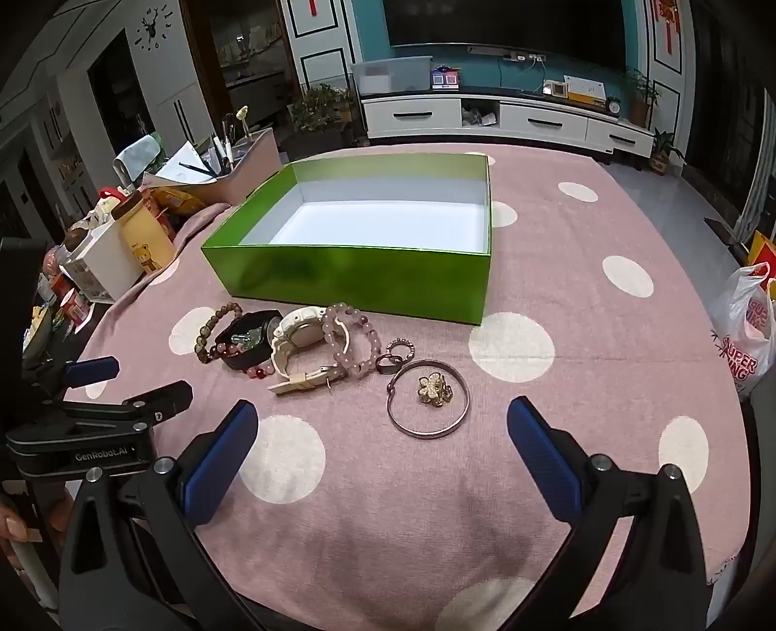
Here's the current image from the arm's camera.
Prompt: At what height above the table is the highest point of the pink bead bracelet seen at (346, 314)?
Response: It reaches 4 centimeters.

